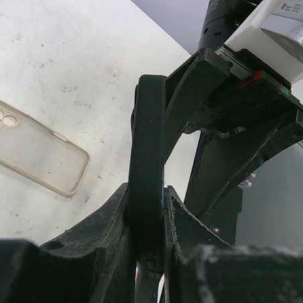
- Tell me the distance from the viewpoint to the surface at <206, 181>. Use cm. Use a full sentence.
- The z-distance from the camera to the surface at <206, 181> is 25 cm.
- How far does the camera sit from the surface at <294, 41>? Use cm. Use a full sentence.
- Along the camera's viewing axis, the surface at <294, 41> is 15 cm out.
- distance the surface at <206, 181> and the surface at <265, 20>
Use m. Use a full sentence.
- A string stretched from the surface at <206, 181> to the surface at <265, 20> would measure 0.13 m.
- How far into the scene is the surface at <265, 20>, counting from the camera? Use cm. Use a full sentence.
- From the lens, the surface at <265, 20> is about 17 cm away.
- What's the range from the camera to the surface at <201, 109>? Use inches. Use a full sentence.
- The distance between the lens and the surface at <201, 109> is 9 in.
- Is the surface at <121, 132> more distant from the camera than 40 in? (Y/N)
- N.
